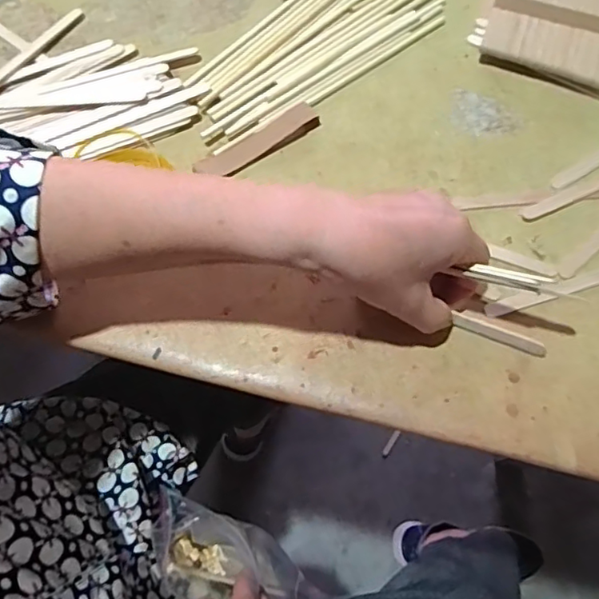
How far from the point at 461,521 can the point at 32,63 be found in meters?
0.940

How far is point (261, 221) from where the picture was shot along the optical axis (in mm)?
276

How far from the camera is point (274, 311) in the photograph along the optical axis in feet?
1.212

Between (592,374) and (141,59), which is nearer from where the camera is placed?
(592,374)

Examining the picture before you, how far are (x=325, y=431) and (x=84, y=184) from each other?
2.830 feet

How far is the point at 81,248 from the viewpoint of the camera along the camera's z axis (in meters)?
0.290

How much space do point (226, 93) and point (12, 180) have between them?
20.0 cm

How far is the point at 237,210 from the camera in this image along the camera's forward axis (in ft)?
0.912

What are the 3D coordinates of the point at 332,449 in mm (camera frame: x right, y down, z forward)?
(63, 280, 1063)

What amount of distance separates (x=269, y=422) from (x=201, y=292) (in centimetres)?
69.6

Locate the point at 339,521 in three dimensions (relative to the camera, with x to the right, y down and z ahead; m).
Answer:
(0.073, 0.396, 1.020)

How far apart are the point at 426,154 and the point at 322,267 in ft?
0.590

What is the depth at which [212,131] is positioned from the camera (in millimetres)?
420

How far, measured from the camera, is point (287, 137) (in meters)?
0.413

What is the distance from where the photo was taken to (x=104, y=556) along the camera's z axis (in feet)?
1.361

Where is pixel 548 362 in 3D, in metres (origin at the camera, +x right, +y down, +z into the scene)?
(0.158, 0.040, 0.350)

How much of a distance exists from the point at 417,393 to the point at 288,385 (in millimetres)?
79

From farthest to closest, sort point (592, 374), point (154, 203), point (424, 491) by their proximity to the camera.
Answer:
point (424, 491), point (592, 374), point (154, 203)

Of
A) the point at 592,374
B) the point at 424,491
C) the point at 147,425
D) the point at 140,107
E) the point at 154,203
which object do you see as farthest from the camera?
the point at 424,491

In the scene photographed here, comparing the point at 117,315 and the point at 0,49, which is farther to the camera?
the point at 0,49

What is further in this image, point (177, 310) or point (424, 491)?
point (424, 491)

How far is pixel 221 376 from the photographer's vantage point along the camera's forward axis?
0.354 meters

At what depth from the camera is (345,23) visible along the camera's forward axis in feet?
1.505
